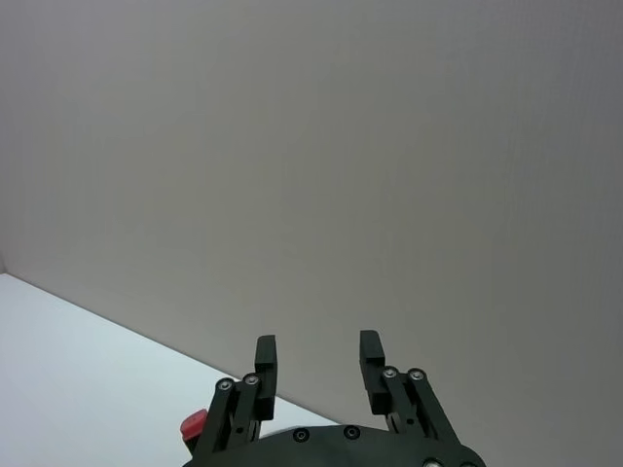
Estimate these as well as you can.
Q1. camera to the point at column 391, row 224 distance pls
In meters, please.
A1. 0.290 meters

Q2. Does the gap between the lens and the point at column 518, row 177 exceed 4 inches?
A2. yes

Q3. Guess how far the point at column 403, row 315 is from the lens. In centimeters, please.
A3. 30.6 centimeters

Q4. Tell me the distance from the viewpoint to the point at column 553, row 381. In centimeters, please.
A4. 25.5 centimeters

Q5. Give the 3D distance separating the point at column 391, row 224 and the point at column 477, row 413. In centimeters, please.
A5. 16.1 centimeters

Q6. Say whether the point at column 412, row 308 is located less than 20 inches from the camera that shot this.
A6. yes

